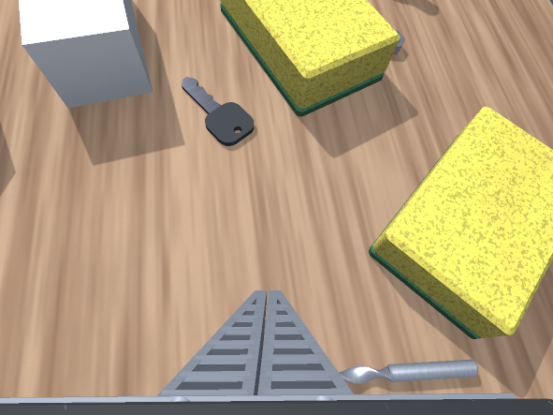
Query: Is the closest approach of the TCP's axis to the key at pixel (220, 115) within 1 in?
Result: no
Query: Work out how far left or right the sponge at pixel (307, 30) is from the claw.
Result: right: 1.7 cm
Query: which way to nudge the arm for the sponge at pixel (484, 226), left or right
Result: right
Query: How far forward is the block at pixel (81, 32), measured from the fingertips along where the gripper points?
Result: approx. 5.1 cm
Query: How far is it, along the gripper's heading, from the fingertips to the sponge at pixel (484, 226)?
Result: approx. 1.3 cm
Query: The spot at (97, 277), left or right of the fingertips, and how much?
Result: left: 6.9 cm
